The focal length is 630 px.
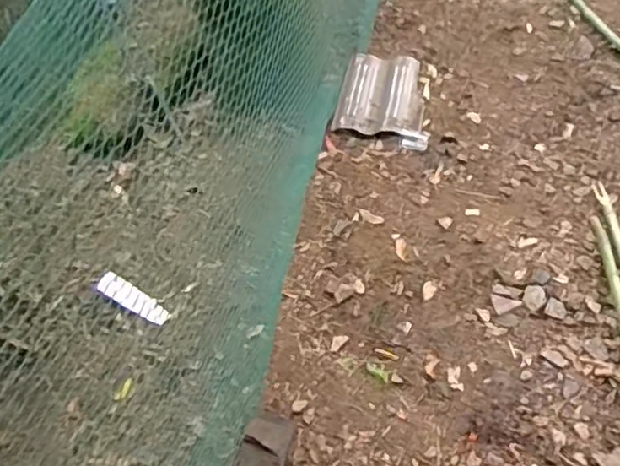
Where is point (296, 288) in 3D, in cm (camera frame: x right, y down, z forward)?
(-3.3, 15.1, 171.2)

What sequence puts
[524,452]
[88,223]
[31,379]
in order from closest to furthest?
[524,452]
[31,379]
[88,223]

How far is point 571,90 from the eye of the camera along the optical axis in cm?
202.4

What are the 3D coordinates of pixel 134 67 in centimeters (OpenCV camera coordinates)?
(-54.7, -51.9, 212.6)

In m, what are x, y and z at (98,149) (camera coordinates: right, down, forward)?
(-0.696, -0.270, 2.222)

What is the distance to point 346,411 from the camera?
56.65 inches

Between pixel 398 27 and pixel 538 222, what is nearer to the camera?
pixel 538 222

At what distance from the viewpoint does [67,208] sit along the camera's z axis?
2052 mm

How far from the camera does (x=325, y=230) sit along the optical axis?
6.116 feet

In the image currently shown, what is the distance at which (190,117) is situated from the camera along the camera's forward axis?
2110mm

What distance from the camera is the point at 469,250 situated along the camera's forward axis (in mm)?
1676

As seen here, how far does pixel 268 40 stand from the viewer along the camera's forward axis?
7.007ft

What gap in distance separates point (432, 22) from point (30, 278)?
1.645 meters

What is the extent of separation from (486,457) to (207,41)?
1.537 meters

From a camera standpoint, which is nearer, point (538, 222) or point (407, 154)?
point (538, 222)

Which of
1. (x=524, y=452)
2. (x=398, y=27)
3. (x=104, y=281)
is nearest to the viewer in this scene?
(x=524, y=452)

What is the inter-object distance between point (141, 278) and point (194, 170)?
0.448 meters

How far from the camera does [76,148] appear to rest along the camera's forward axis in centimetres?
220.0

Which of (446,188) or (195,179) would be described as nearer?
(446,188)

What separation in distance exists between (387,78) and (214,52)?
22.56 inches

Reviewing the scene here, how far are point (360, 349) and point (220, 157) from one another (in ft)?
2.924

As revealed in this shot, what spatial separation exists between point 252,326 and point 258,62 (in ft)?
3.095

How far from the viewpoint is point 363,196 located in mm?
1907
